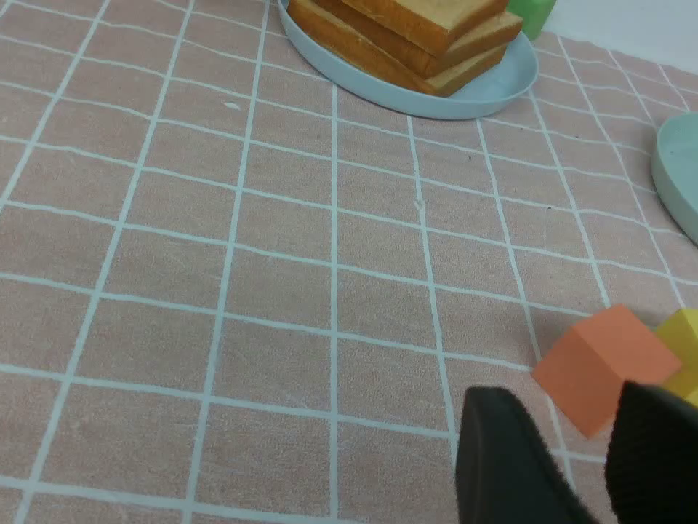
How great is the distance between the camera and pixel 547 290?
0.343 meters

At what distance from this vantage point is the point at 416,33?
387 millimetres

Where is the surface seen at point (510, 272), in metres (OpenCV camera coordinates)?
(0.083, 0.005, 0.344)

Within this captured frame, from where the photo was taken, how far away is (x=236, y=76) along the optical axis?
0.393 meters

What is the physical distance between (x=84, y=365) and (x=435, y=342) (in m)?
0.147

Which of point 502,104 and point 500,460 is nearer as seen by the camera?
point 500,460

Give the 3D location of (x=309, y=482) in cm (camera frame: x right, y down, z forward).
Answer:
(-1.4, 7.7, 22.7)

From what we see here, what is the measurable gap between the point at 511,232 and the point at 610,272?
5.8 cm

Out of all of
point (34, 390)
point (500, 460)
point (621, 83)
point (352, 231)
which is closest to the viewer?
point (500, 460)

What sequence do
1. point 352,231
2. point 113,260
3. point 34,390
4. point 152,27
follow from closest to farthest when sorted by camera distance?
point 34,390 < point 113,260 < point 352,231 < point 152,27

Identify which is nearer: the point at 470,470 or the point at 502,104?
the point at 470,470

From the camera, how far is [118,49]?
373 millimetres

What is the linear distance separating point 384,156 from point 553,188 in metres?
0.112

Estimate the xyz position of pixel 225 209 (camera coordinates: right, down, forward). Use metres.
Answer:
(-0.059, -0.025, 0.309)

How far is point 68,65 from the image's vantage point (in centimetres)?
34.9

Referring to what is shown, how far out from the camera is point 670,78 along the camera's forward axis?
591mm

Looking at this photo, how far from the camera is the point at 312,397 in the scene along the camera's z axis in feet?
0.825

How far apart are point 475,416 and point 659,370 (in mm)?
188

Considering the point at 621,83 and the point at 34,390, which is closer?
the point at 34,390

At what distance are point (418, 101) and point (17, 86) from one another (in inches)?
8.70

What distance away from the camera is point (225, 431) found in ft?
0.755

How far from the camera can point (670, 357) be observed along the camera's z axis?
0.269m

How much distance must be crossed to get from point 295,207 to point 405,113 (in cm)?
12.6
